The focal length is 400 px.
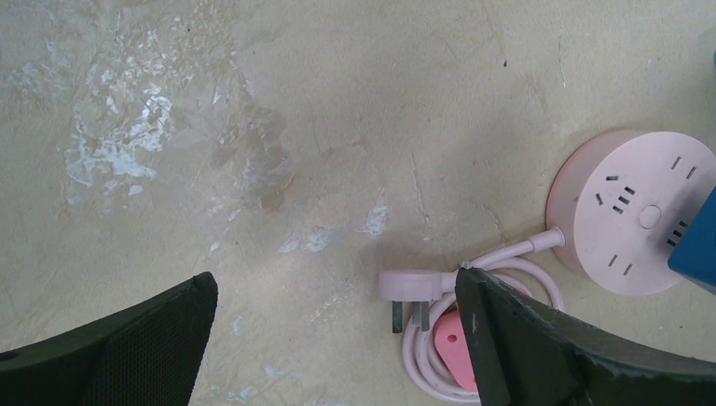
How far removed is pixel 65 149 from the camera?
215mm

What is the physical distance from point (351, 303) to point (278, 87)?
136mm

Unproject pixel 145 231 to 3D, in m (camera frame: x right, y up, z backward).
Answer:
(-0.121, -0.016, -0.228)

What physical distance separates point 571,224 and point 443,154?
3.31 inches

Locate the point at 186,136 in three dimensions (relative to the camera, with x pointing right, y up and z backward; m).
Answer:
(-0.094, 0.036, -0.220)

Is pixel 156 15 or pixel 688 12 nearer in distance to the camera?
pixel 156 15

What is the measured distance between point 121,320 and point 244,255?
0.469 feet

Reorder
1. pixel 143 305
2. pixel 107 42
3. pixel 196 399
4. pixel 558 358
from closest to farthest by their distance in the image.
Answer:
pixel 558 358 < pixel 143 305 < pixel 107 42 < pixel 196 399

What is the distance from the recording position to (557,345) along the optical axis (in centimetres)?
7.7

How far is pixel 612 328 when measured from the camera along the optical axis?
0.913 feet

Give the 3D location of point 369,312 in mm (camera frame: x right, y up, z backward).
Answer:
(7, -69, -254)

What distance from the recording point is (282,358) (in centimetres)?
25.3

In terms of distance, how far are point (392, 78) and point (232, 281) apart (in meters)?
0.151

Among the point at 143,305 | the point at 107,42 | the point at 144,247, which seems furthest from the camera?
the point at 144,247

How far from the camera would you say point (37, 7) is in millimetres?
201

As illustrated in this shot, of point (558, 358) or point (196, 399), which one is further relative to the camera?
point (196, 399)

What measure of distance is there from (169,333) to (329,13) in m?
0.179

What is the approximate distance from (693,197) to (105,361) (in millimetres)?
293

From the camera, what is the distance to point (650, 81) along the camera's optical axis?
0.245 metres

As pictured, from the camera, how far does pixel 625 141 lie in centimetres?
22.1

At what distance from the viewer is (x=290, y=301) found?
0.808 ft

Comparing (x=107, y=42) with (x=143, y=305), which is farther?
(x=107, y=42)

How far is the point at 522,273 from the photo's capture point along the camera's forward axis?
0.851 feet
